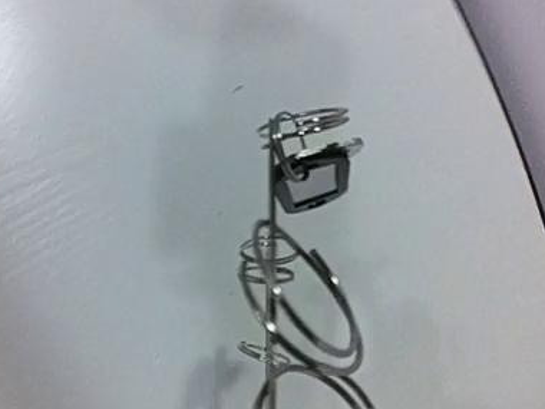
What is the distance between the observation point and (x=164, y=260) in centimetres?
29.1

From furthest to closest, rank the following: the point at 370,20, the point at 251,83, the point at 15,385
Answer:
1. the point at 370,20
2. the point at 251,83
3. the point at 15,385

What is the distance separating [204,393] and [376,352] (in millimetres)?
139

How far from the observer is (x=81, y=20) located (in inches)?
11.31

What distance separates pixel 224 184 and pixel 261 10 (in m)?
0.141

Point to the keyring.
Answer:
[304,358]

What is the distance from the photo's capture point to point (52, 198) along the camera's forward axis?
0.867ft

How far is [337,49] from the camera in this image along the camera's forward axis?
38.5 cm

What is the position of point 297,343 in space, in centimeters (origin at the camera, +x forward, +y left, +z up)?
(32.6, -1.7, -9.5)

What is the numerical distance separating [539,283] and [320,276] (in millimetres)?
296

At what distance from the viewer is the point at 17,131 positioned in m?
0.260

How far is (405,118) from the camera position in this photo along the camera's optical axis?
0.410m

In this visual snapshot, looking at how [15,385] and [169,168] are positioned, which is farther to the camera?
[169,168]

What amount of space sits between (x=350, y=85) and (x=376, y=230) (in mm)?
117

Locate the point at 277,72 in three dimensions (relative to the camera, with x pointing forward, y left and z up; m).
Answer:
(0.353, -0.004, 0.097)

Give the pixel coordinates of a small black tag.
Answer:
[317,178]

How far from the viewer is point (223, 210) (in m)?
0.315

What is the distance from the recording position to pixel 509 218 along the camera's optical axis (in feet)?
1.526

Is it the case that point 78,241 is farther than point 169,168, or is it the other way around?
point 169,168
